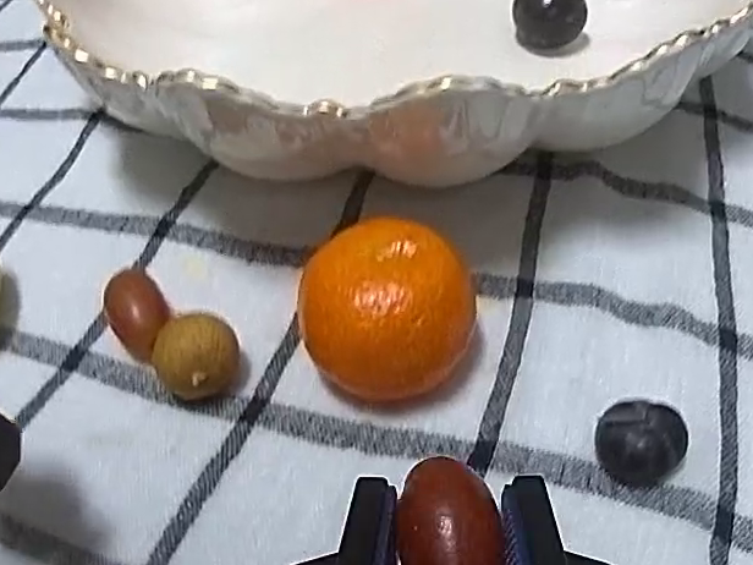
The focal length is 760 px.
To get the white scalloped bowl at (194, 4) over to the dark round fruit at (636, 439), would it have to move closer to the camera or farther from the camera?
Closer
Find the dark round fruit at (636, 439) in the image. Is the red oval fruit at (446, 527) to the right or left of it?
Left
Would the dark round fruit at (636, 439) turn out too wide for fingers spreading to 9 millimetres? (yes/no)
Yes
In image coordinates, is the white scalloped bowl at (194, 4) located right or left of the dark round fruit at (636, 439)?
Left
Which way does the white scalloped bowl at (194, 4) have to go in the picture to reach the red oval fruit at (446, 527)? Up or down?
Down
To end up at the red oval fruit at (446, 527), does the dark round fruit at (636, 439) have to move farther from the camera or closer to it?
Closer
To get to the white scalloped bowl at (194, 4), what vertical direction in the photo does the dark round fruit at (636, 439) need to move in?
Up
